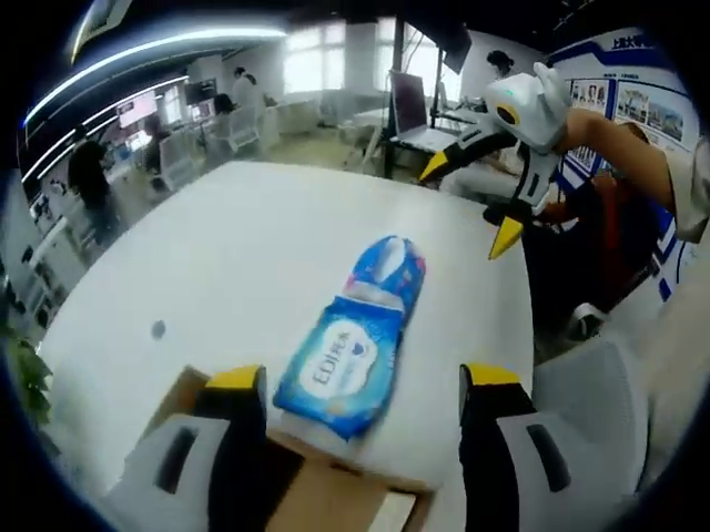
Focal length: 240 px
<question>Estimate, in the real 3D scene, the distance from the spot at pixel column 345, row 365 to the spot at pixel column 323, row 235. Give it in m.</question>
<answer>0.298m</answer>
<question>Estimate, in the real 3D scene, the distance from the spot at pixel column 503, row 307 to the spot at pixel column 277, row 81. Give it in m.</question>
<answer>5.336m</answer>
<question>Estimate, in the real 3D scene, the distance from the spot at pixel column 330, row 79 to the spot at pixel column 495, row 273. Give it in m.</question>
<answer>4.960m</answer>
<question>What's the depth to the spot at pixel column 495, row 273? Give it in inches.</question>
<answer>16.4in</answer>
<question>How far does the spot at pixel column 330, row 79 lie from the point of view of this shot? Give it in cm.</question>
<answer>357.1cm</answer>
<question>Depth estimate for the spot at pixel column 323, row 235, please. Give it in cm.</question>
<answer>48.4cm</answer>
